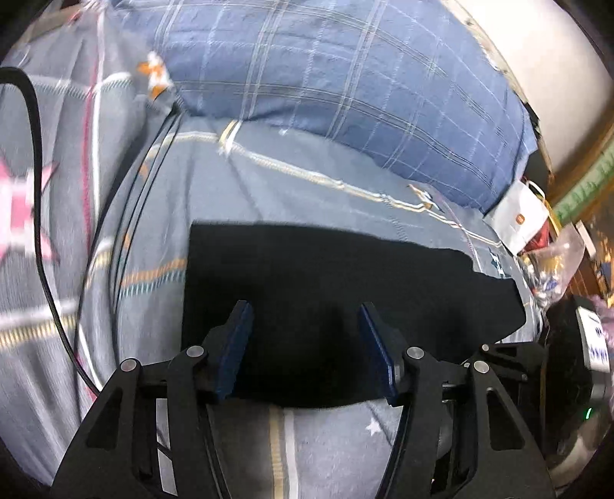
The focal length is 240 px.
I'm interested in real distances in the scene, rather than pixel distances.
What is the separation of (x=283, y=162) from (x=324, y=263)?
151 millimetres

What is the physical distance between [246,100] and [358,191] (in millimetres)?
221

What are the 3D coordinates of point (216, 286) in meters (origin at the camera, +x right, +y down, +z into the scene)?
(-0.059, 0.024, 0.150)

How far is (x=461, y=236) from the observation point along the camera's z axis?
1.276 ft

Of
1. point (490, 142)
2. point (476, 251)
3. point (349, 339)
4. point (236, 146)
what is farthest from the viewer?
point (490, 142)

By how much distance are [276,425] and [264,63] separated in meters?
0.411

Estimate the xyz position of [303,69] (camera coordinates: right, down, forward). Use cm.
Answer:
(-0.1, -27.4, 28.2)

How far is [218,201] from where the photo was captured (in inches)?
7.97

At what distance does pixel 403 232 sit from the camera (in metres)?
0.290

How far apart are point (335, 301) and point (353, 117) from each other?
329 millimetres

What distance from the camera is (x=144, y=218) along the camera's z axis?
16.3 cm

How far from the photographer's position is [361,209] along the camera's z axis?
0.277 metres

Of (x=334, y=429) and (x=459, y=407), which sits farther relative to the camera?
(x=334, y=429)

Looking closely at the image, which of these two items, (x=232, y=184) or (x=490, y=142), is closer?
(x=232, y=184)

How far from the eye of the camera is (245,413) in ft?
0.387

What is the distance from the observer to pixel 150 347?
11.3cm

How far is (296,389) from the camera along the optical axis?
0.141 meters

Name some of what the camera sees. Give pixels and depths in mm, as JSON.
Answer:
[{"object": "blue plaid pillow", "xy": [345, 88], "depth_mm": 318}, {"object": "grey patterned sheet", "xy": [292, 200], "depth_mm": 236}]
